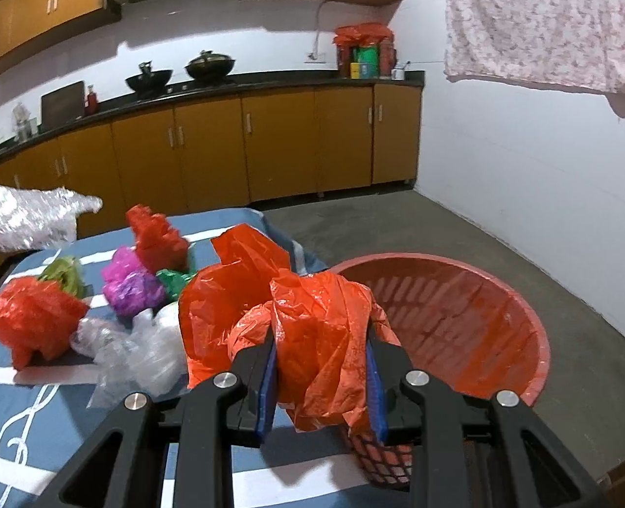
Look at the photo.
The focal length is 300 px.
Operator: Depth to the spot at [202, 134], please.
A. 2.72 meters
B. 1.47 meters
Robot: B
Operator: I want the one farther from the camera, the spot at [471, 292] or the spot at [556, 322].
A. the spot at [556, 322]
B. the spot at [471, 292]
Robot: A
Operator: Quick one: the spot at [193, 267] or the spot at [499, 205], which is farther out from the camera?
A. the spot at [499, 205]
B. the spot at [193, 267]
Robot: A
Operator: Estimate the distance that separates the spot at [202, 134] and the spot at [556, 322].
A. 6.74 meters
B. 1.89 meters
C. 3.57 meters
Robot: B
